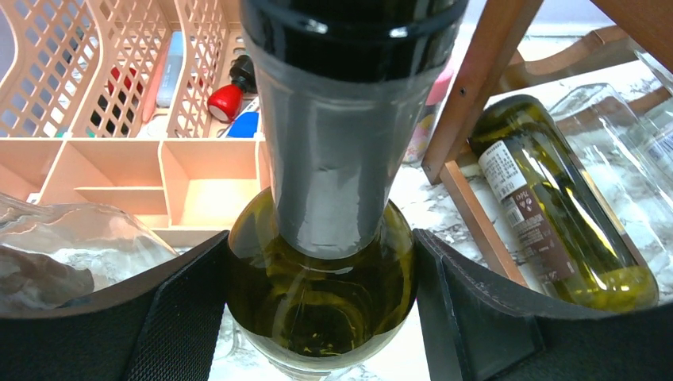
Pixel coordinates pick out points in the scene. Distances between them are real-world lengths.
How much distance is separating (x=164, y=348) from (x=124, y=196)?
0.887 ft

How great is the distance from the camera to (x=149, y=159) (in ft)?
0.992

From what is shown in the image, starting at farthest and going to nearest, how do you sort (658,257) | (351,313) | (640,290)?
(658,257), (640,290), (351,313)

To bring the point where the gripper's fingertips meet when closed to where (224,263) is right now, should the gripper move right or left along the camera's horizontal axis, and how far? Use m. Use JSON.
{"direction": "left", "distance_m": 0.035}

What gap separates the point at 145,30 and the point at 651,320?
50.7 cm

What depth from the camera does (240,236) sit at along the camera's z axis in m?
0.117

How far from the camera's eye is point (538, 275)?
29.6cm

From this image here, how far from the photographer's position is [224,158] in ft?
1.010

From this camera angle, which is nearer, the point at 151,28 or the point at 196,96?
the point at 196,96

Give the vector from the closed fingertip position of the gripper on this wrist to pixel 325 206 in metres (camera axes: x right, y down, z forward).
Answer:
(0.004, -0.016, -0.066)

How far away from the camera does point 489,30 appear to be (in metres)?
0.223

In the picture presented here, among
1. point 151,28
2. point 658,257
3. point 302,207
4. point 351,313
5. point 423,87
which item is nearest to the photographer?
point 423,87

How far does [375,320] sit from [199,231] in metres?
0.230

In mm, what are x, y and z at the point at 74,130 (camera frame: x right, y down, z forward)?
(-226, -55, 289)

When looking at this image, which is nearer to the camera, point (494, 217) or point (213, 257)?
point (213, 257)

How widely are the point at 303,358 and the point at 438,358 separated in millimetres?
43

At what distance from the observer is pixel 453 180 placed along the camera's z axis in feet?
1.077

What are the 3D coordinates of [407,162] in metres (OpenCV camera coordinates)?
(0.075, -0.035, 0.377)

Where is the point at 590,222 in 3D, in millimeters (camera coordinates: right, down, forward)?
(196, 22, 266)

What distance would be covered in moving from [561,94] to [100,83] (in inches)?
20.82

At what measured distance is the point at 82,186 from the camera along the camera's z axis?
299 millimetres

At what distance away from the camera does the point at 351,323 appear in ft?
0.358

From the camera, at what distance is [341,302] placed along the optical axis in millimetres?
108

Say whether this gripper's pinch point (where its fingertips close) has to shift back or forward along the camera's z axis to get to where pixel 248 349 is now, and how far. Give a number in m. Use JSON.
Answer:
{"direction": "forward", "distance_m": 0.141}

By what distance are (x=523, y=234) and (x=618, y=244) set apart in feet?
0.214

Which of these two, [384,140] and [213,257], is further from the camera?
[213,257]

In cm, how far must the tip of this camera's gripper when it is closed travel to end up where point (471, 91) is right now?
18.3
